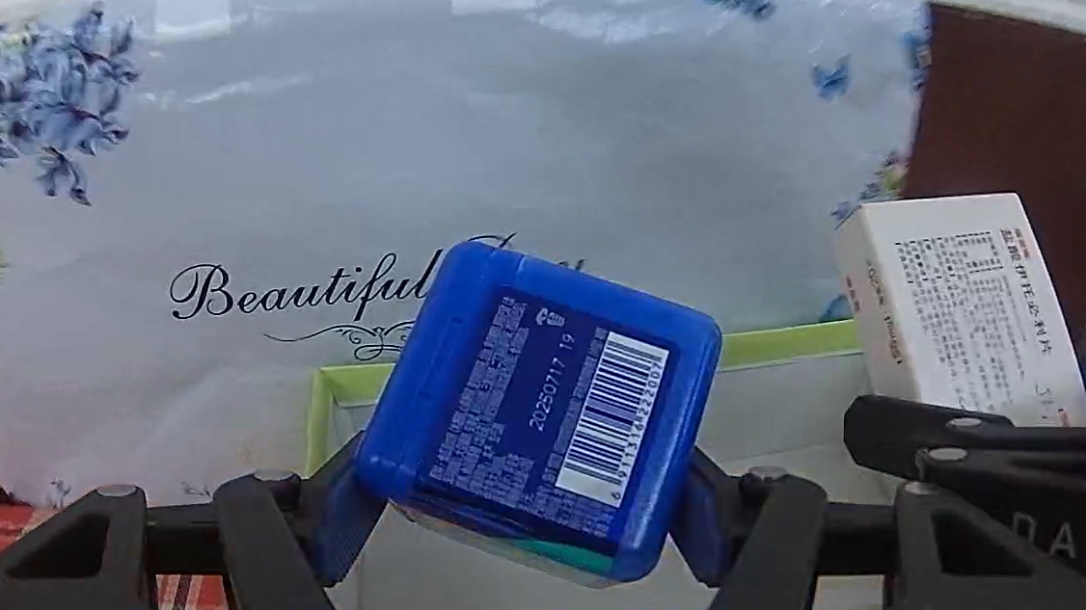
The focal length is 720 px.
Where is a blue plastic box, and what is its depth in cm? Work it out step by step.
Pixel: (542, 402)
Edges: (399, 361), (688, 457)
Span in the image = sqrt((688 - 399)^2 + (457 - 361)^2) = 305 px
Actual span: about 5.2 cm
Distance from the camera = focal length * actual span / span in the image = 720 * 5.2 / 305 = 12.3 cm
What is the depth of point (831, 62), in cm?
26.6
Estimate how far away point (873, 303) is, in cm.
17.4
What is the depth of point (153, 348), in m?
0.288
